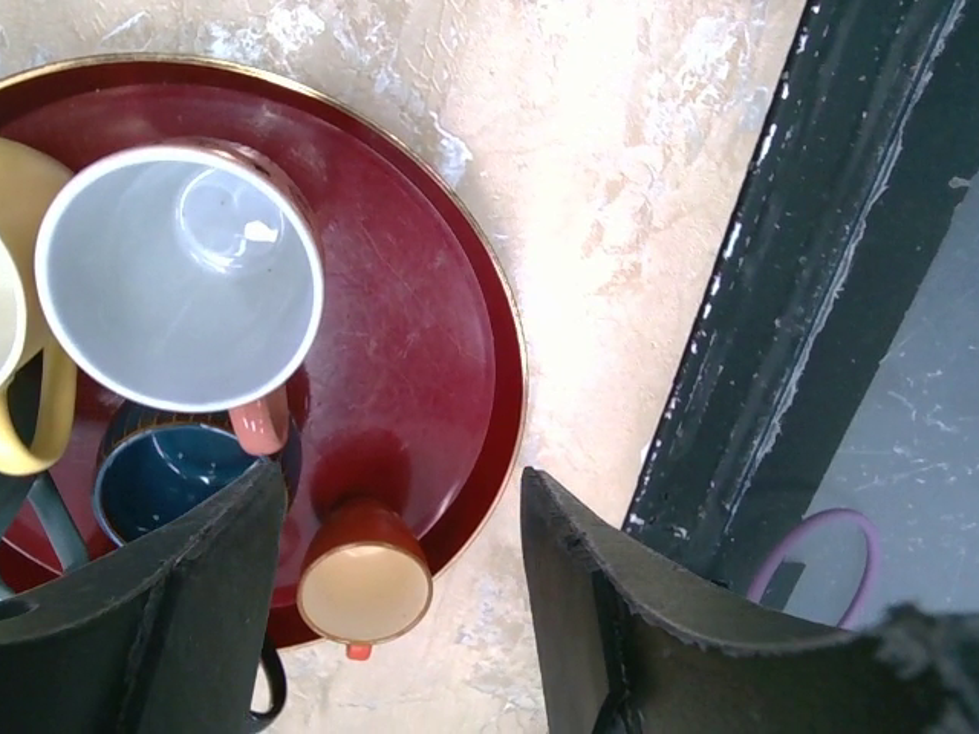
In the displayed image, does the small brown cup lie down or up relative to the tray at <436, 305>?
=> Down.
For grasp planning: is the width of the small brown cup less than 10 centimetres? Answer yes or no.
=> Yes.
